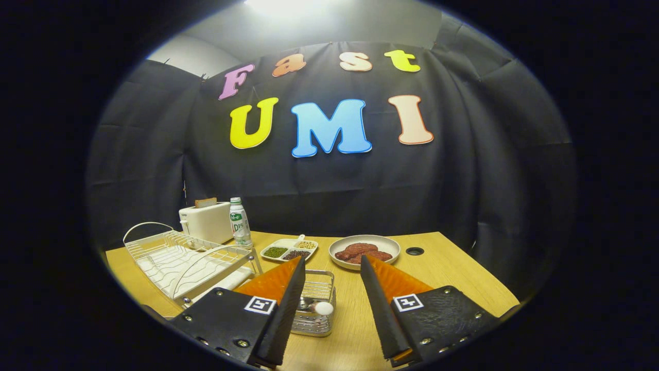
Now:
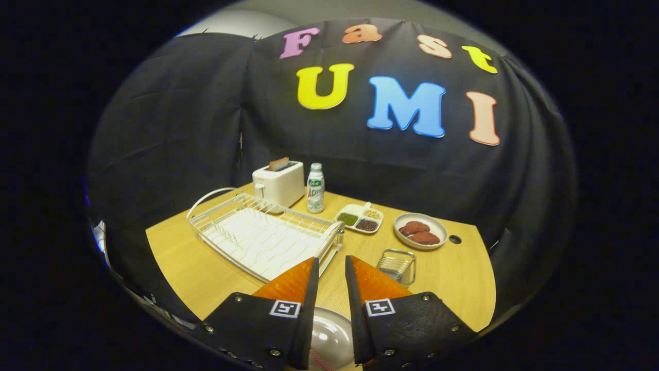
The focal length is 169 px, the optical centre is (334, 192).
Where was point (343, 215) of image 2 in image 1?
[271, 249]
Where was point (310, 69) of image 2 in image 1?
[241, 108]
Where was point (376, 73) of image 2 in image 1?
[298, 101]
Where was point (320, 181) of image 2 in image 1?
[241, 215]
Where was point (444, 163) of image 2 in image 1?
[379, 176]
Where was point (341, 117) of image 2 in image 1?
[268, 152]
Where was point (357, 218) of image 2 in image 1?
[286, 250]
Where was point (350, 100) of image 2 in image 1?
[275, 133]
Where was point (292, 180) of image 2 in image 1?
[218, 217]
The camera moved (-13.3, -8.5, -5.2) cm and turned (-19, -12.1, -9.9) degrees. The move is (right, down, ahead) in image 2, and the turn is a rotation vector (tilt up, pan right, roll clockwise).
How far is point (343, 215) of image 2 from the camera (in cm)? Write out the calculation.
Same point in image 1: (271, 249)
Lens distortion: too large to triangulate
Depth by eye ≈ 57.6 cm
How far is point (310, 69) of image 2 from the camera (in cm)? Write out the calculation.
Same point in image 1: (241, 108)
Lens distortion: too large to triangulate
Depth by eye ≈ 62.3 cm
